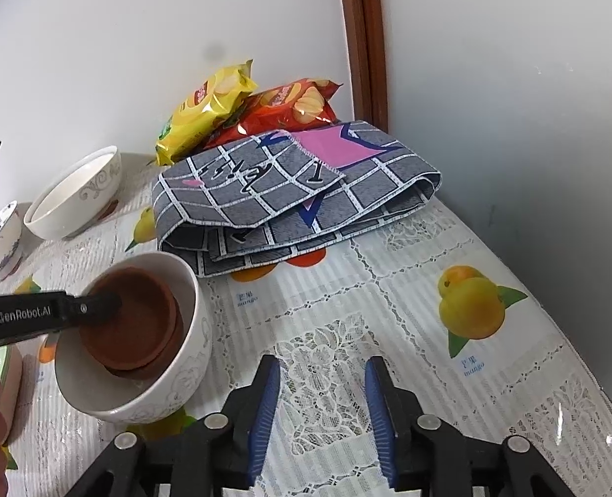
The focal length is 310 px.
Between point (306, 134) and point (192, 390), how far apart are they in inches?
11.24

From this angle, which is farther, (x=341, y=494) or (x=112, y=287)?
(x=112, y=287)

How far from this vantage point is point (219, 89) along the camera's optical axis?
1.200 feet

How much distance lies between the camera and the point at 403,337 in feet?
0.629

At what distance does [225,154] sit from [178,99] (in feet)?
0.821

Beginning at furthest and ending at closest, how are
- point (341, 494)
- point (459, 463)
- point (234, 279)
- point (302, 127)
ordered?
1. point (302, 127)
2. point (234, 279)
3. point (341, 494)
4. point (459, 463)

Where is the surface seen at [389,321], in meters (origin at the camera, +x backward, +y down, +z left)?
(-0.202, 0.050, -0.058)

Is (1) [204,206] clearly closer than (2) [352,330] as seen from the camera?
No

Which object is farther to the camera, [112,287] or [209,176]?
[209,176]

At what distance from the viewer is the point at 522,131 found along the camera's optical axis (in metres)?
0.272

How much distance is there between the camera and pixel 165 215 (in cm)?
23.3

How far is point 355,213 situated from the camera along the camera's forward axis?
24.9 cm

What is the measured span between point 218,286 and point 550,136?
1.207 ft

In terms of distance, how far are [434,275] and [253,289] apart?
0.474 ft

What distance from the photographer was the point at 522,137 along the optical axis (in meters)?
0.276

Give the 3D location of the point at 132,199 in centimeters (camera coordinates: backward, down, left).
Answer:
(-40.2, -8.0, 26.0)

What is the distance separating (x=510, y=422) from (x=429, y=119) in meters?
0.445

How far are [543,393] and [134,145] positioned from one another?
0.653m

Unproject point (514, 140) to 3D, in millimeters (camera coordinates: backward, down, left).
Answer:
(-290, -140, -246)

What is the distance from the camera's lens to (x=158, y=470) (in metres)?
0.058

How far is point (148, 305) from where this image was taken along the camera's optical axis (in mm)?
189

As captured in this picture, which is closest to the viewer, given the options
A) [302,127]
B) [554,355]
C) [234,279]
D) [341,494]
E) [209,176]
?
[341,494]

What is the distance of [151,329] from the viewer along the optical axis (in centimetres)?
18.0
